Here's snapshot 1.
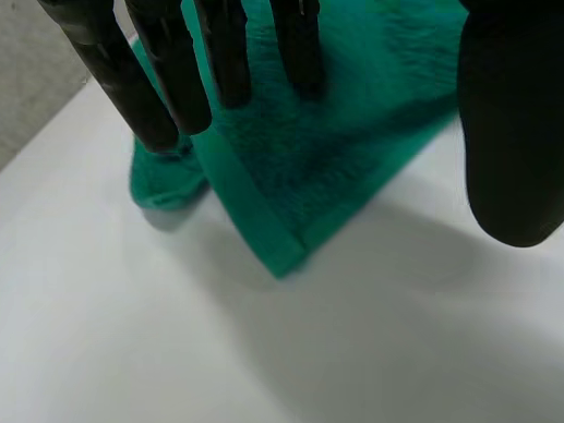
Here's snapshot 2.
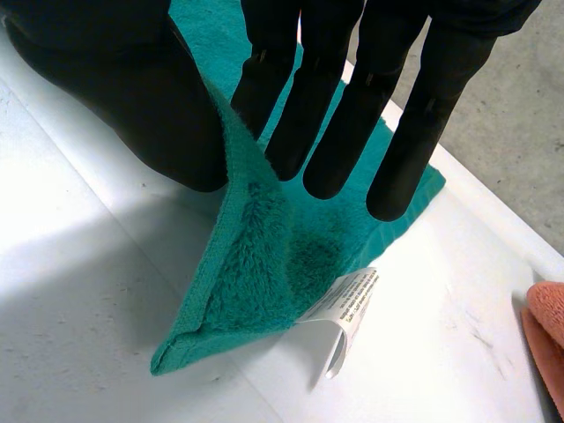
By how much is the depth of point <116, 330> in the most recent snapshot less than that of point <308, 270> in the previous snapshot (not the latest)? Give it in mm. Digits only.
52
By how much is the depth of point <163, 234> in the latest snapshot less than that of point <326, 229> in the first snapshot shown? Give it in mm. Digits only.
28
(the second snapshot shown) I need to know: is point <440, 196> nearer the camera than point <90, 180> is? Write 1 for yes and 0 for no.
0
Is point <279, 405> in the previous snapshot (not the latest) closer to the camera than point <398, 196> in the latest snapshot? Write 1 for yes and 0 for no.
0
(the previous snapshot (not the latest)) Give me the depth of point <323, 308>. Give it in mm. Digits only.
155
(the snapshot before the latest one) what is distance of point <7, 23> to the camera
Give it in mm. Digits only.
477
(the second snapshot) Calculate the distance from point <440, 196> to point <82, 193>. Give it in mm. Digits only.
344
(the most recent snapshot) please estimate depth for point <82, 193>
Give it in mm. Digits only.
137
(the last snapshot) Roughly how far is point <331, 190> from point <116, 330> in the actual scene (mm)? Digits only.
92
